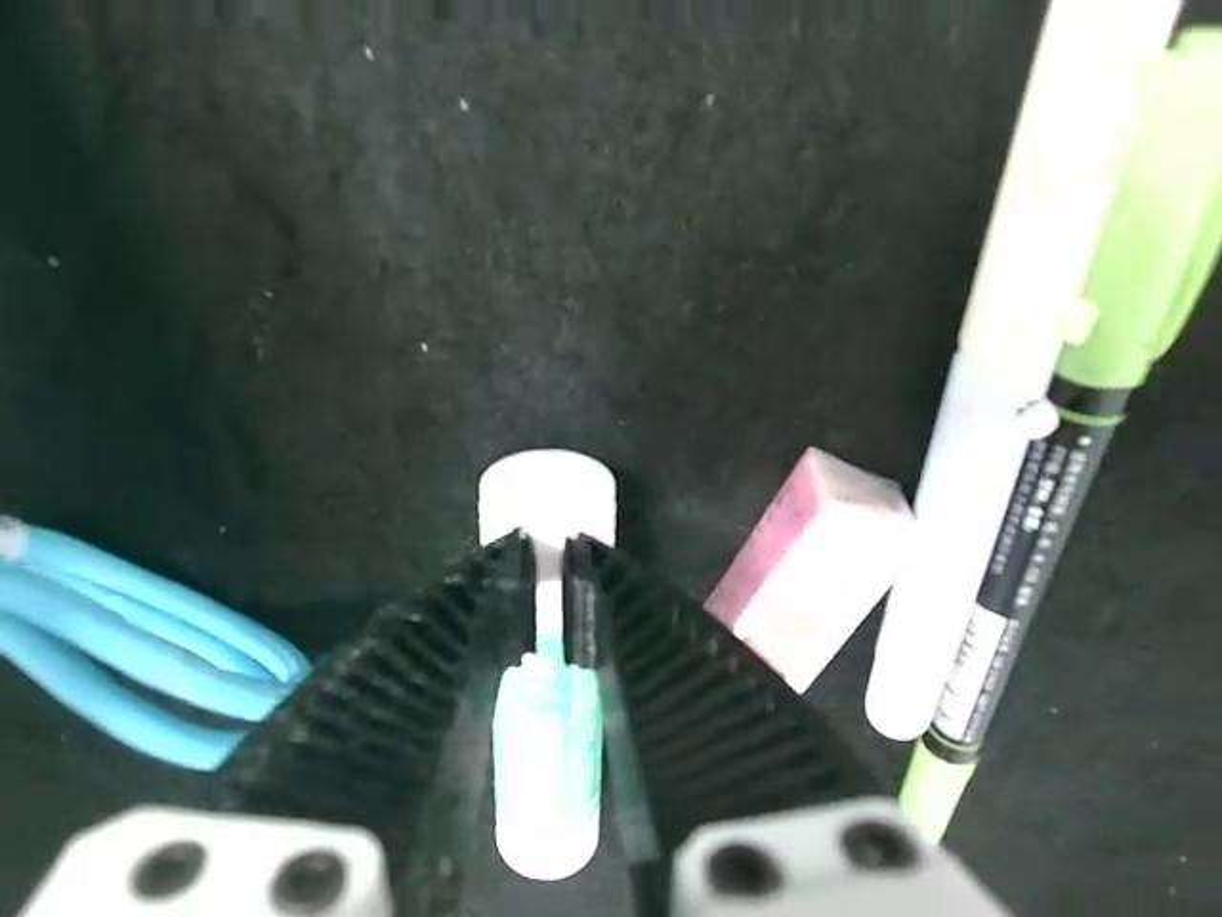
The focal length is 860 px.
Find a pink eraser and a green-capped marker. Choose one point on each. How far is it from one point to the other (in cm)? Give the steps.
Pink eraser: at (816, 564), depth ≈ 12.6 cm
Green-capped marker: at (1159, 239), depth ≈ 10.4 cm
Gap across the image ≈ 5.5 cm
Depth gap = 12.6 - 10.4 = 2.2 cm
Total distance = sqrt(gap across the image^2 + depth gap^2) = sqrt(5.5^2 + 2.2^2) = 5.9 cm
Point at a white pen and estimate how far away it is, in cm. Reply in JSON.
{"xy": [1096, 42], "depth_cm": 9.6}
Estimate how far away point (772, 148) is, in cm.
10.9
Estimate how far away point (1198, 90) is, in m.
0.097
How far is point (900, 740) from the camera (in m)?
0.164
